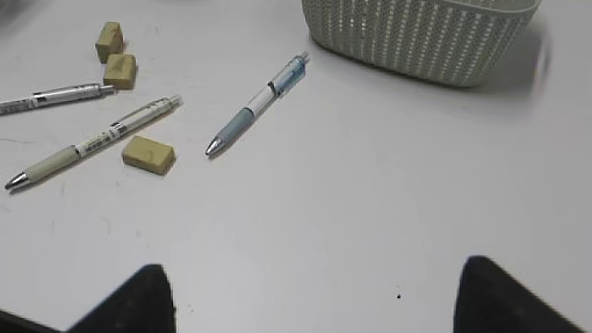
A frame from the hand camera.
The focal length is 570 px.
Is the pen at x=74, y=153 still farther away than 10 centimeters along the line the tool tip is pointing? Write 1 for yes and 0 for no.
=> 1
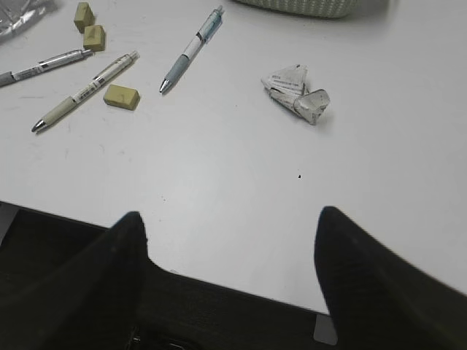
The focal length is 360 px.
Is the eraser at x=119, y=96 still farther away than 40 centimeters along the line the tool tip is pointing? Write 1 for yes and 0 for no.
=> 0
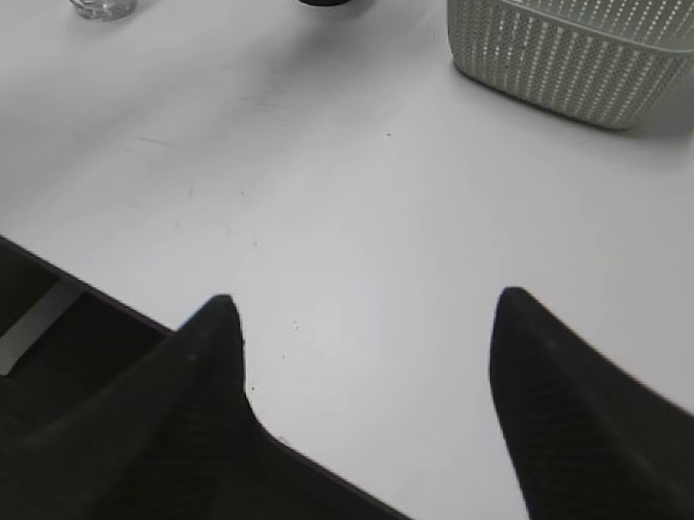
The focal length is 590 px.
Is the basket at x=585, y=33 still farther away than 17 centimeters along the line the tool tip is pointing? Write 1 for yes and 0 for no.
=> 1
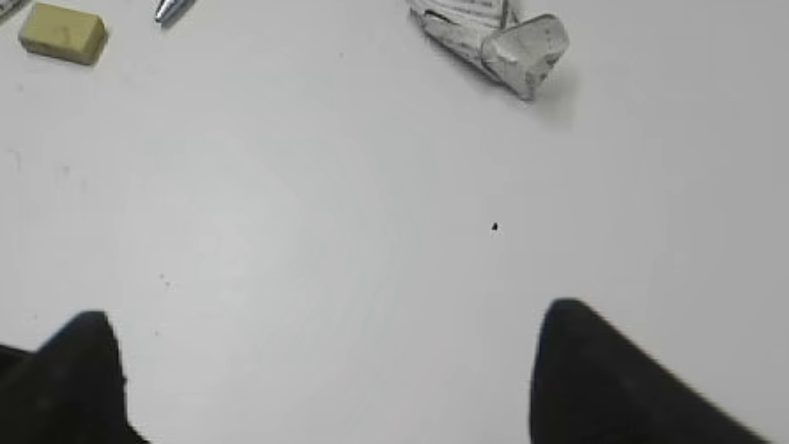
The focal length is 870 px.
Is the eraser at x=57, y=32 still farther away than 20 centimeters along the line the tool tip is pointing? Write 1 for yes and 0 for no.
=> 1
